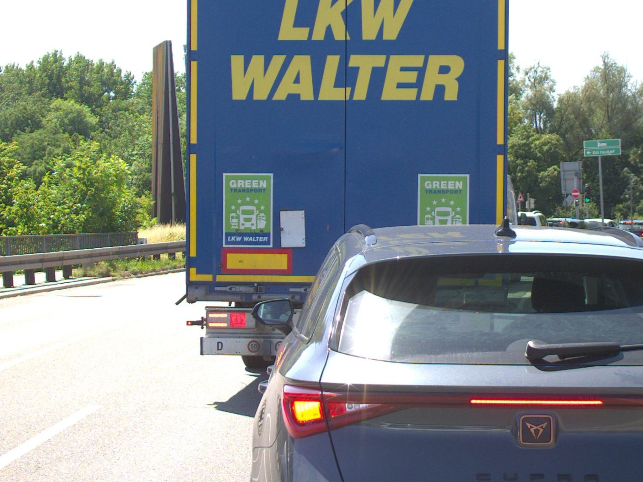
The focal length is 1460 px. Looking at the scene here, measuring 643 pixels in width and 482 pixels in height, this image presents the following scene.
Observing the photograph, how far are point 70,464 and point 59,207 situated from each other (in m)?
34.8

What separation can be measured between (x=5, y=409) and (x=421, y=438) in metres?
7.85

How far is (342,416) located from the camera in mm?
4205

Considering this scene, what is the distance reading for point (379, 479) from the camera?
13.8 feet

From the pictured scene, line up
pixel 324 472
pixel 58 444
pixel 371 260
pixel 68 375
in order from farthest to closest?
1. pixel 68 375
2. pixel 58 444
3. pixel 371 260
4. pixel 324 472

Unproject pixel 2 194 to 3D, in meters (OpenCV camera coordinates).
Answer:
(-9.95, -1.44, 45.44)

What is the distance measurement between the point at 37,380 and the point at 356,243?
26.7 ft

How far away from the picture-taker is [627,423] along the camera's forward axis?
4.10 meters

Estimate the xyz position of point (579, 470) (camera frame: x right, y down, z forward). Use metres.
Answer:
(0.73, 0.65, 4.19)

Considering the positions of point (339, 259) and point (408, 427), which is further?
point (339, 259)

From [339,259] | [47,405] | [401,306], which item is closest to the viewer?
[401,306]

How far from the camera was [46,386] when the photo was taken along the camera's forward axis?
42.5 feet

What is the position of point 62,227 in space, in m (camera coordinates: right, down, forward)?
(-7.69, -0.41, 43.35)

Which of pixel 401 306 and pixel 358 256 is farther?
pixel 358 256

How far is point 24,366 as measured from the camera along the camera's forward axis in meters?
14.8

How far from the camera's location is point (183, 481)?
8.31m

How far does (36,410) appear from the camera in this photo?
11.4 metres

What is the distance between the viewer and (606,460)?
4.22m

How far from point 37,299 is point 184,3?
630 inches

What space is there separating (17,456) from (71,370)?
5237mm

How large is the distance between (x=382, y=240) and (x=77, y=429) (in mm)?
4916

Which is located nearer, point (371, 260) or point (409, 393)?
point (409, 393)

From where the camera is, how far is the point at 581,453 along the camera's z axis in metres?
4.25
